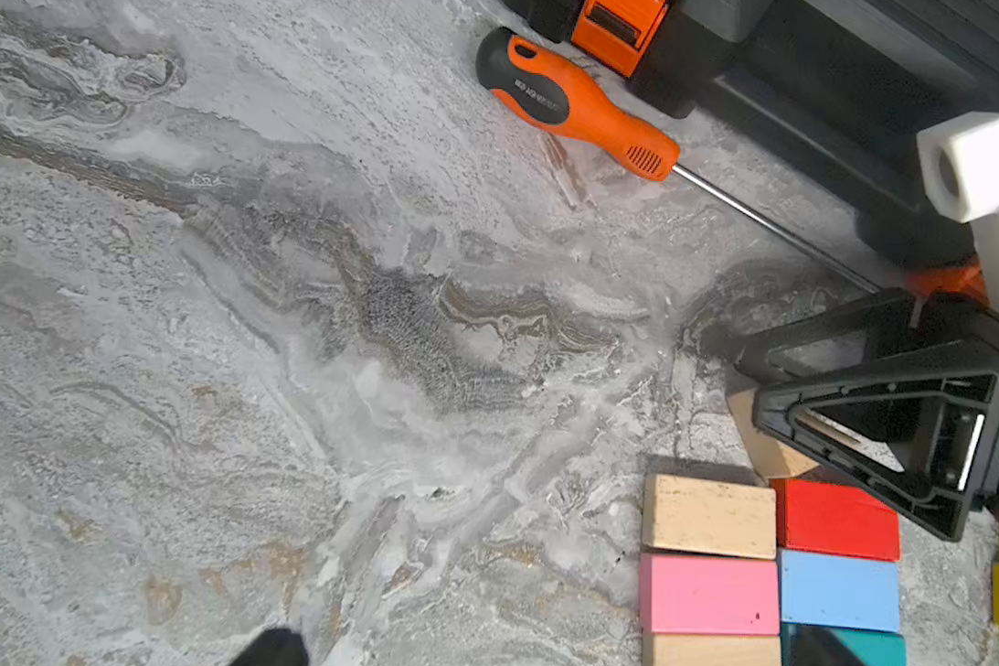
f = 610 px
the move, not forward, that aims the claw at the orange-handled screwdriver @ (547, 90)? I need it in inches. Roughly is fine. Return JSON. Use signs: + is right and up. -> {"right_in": 0, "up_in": 2}
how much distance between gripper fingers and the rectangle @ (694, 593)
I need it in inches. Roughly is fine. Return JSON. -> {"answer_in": 8}
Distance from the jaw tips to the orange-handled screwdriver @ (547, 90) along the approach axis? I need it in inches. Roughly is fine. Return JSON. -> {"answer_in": 10}
